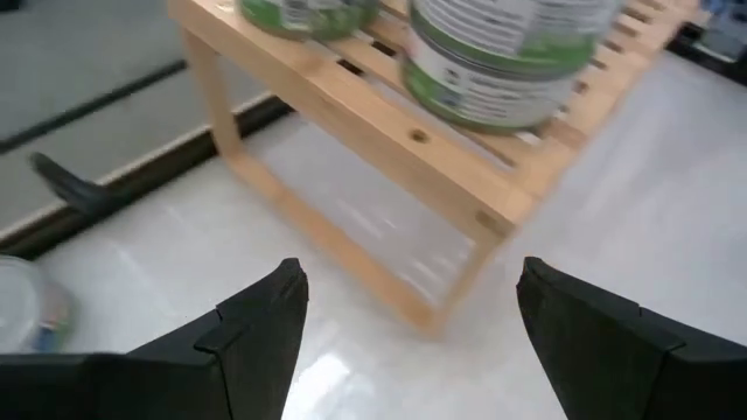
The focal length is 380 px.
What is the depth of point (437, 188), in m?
0.166
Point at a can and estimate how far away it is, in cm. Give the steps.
Position in the image: (297, 19)
Opposite edges: (248, 19), (374, 19)
Size in pixels = 374 - 248 = 126 px
Actual size ≈ 6.7 cm
Distance from the camera = focal length * actual size / size in pixels = 380 * 6.7 / 126 = 20.2 cm
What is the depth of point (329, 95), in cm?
17.8
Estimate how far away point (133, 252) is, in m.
0.308
